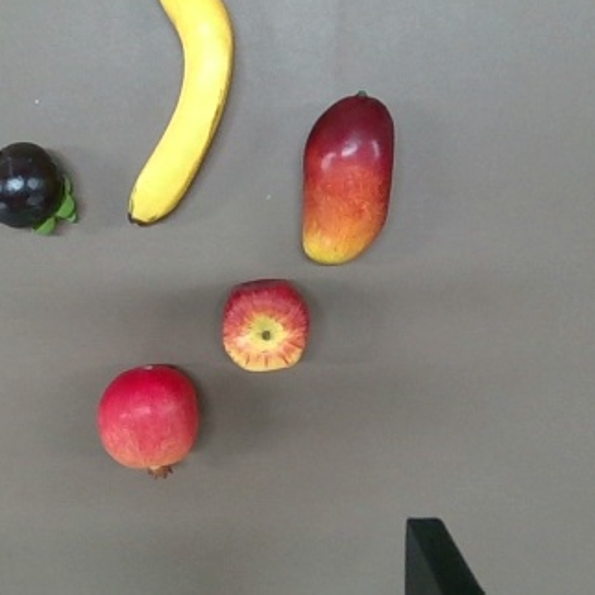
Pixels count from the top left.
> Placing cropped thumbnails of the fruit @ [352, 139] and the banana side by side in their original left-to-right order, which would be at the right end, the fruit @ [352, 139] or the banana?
The fruit
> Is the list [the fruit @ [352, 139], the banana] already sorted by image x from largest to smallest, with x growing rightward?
Yes
